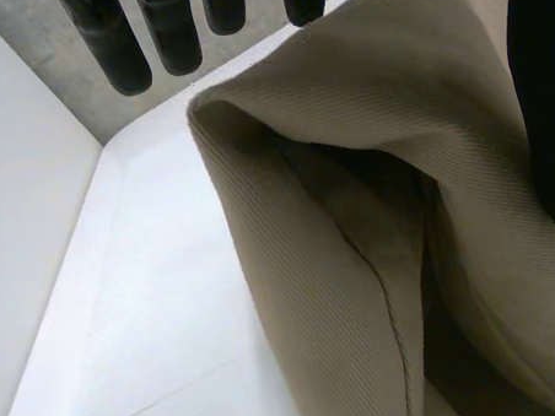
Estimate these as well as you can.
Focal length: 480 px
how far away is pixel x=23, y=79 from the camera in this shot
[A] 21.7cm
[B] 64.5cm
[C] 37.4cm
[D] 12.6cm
[B]
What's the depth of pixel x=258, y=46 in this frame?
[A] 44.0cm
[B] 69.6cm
[B]
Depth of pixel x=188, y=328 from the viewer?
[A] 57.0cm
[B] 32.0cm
[B]
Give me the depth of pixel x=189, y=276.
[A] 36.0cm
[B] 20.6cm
[A]
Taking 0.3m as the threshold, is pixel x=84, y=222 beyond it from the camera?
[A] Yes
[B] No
[A]
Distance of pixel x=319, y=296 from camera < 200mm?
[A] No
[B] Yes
[B]
